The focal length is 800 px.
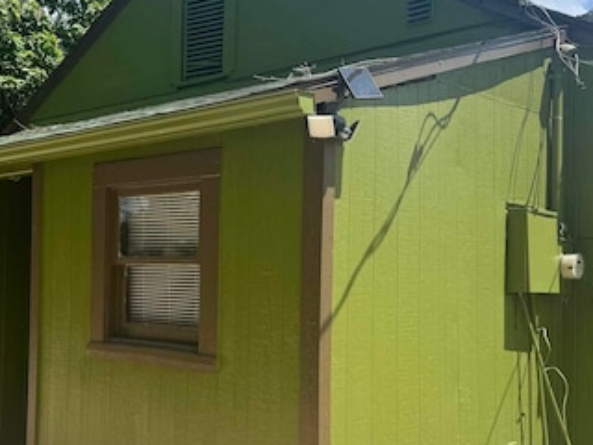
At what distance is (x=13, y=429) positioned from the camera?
6.53m

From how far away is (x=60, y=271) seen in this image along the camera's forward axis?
5.12 m

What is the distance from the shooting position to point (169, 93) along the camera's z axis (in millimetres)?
8480

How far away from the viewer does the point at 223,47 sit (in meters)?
8.04

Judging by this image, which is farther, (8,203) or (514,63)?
(8,203)

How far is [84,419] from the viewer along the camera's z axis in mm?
4858

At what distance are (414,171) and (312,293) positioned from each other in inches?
40.4

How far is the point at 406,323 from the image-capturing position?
4.31m

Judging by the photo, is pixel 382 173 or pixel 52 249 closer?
pixel 382 173

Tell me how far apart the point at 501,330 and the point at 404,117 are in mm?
1578

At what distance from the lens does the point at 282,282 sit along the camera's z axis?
3930mm

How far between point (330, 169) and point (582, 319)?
8.81 feet

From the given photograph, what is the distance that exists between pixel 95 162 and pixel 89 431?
66.8 inches

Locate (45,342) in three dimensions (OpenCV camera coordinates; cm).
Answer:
(-169, 81, 517)

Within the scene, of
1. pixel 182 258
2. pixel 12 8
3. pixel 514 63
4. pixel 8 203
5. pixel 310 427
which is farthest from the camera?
pixel 12 8

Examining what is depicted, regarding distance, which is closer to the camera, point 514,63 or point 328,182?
point 328,182

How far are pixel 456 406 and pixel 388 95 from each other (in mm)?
1818

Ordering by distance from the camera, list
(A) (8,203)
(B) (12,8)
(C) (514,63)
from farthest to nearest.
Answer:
1. (B) (12,8)
2. (A) (8,203)
3. (C) (514,63)

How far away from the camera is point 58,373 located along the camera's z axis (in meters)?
5.07

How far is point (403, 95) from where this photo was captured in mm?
4335

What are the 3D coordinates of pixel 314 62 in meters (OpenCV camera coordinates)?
(0.14, -1.45, 7.40)

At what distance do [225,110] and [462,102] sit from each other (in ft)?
5.22

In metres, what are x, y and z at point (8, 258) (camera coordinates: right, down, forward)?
(-2.46, 0.30, 6.55)
